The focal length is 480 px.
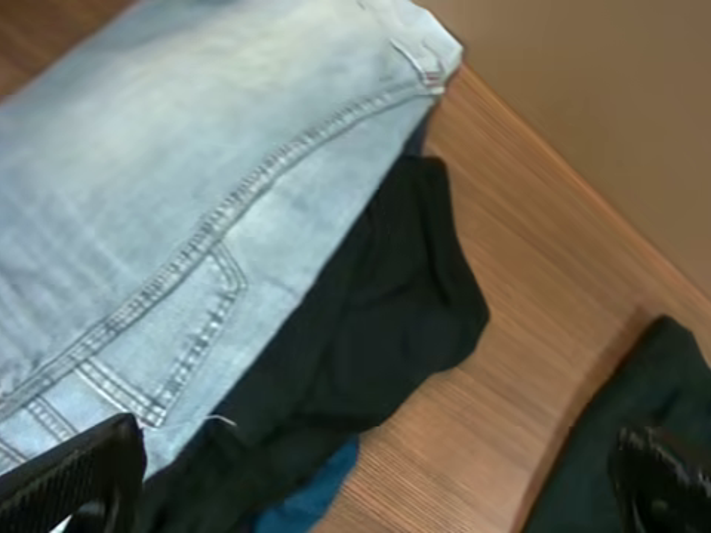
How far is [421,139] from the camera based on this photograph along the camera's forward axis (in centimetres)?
43.4

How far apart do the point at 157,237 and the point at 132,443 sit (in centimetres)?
23.6

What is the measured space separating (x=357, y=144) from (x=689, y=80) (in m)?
0.249

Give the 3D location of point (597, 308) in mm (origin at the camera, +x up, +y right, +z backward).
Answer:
(-42, 244, -471)

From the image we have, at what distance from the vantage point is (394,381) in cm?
34.3

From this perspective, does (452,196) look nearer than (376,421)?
No

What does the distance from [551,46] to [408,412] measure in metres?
0.330

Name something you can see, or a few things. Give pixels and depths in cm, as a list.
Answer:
- black garment (365, 324): 32.1 cm

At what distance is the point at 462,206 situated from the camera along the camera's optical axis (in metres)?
0.446

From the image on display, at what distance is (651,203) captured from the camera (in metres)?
0.460

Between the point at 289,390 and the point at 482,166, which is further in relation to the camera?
the point at 482,166

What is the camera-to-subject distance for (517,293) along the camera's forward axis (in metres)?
0.448

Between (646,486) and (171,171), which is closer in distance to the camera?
(646,486)

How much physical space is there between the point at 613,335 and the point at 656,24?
28.6 centimetres

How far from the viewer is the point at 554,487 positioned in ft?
1.401

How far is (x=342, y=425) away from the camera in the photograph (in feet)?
1.080

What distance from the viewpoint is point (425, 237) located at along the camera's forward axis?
364 millimetres

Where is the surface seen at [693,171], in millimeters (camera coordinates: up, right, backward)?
(83, 292, -397)
